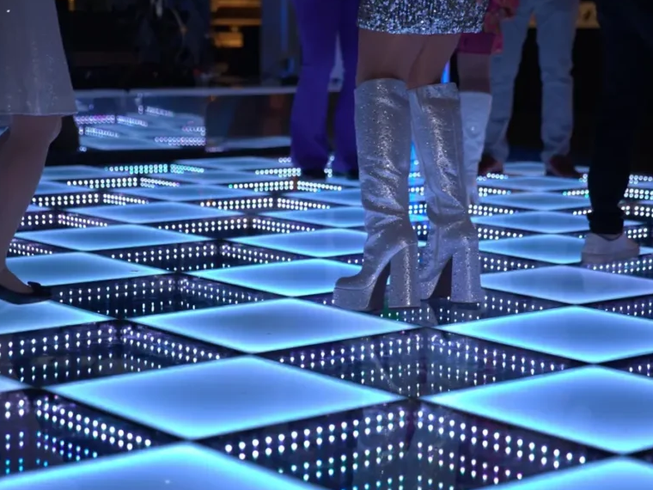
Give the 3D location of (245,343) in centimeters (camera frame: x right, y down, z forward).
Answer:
(-14, 17, 232)

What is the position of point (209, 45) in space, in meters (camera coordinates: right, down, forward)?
(-0.56, -0.95, 6.21)

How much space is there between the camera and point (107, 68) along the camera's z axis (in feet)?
19.6

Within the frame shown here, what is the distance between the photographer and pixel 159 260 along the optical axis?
319 cm

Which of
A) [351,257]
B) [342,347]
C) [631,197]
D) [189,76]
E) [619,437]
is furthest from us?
[189,76]

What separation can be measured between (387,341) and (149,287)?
695 mm

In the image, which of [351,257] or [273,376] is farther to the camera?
[351,257]

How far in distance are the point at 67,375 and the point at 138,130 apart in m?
4.25

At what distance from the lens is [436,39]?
2.61m

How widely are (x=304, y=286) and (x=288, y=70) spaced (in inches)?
149

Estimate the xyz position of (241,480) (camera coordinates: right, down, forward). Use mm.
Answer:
(-105, 289, 1602)

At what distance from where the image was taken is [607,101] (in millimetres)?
3195

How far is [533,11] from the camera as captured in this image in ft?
17.4

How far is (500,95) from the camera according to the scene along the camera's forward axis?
530cm

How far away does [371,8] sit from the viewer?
255 cm

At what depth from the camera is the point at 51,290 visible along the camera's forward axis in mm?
2721

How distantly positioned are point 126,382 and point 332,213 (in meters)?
2.02

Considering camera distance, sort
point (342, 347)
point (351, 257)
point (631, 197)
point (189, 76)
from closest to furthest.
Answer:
point (342, 347), point (351, 257), point (631, 197), point (189, 76)

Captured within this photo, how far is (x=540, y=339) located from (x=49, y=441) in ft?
3.19

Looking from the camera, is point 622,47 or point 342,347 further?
point 622,47

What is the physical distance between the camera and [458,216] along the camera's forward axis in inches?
102

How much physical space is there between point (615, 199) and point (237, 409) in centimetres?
165
